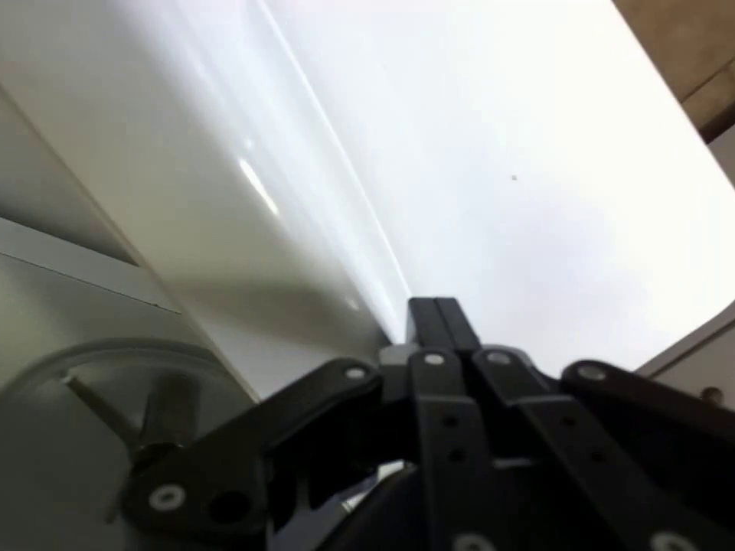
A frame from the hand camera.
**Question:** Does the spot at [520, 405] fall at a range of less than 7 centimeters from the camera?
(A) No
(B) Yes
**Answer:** A

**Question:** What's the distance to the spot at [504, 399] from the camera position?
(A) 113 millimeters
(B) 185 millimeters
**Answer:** A

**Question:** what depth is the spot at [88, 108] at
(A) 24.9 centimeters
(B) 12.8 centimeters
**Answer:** B

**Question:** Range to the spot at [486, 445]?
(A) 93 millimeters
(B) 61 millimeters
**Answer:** A

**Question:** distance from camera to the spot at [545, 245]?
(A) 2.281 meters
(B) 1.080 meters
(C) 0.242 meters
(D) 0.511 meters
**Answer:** D

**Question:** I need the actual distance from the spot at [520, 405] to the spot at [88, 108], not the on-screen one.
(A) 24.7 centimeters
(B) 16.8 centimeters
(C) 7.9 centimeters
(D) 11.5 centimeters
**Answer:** D

